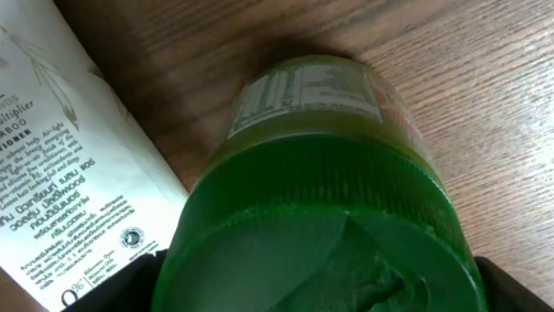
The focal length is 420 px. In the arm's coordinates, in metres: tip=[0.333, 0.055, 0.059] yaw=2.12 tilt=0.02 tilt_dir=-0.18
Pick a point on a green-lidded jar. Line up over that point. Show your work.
Green-lidded jar: pixel (319, 270)
Going straight down, the gripper lands at: (305, 281)
Offset right in the picture ≈ 0.003 m
Offset up in the picture ≈ 0.022 m
Picture right, in the arm's axes = (cos(yaw), sin(yaw)) = (cos(2.12), sin(2.12)) = (-0.522, 0.853)
Picture up, in the arm's axes = (-sin(yaw), cos(yaw)) = (-0.853, -0.522)
Move = offset right × picture right + offset up × picture up = 0.003 × (-0.522, 0.853) + 0.022 × (-0.853, -0.522) = (-0.020, -0.009) m
Target = tip + move = (0.333, 0.055) + (-0.020, -0.009) = (0.313, 0.046) m
Length of the move = √((-0.020)² + (-0.009)²) = 0.022 m
Lined up before the move (within 0.02 m)? 0.022 ≥ 0.02, so no
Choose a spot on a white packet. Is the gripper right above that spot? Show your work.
White packet: pixel (33, 160)
Going straight down, the gripper lands at: (305, 281)
Offset right in the picture ≈ -0.087 m
Offset up in the picture ≈ 0.007 m
Picture right, in the arm's axes = (cos(yaw), sin(yaw)) = (cos(2.12), sin(2.12)) = (-0.522, 0.853)
Picture up, in the arm's axes = (-sin(yaw), cos(yaw)) = (-0.853, -0.522)
Move = offset right × picture right + offset up × picture up = -0.087 × (-0.522, 0.853) + 0.007 × (-0.853, -0.522) = (0.039, -0.078) m
Target = tip + move = (0.333, 0.055) + (0.039, -0.078) = (0.372, -0.023) m
Length of the move = √(0.039² + (-0.078)²) = 0.087 m
Lined up (within 0.02 m)? 0.087 ≥ 0.02, so no
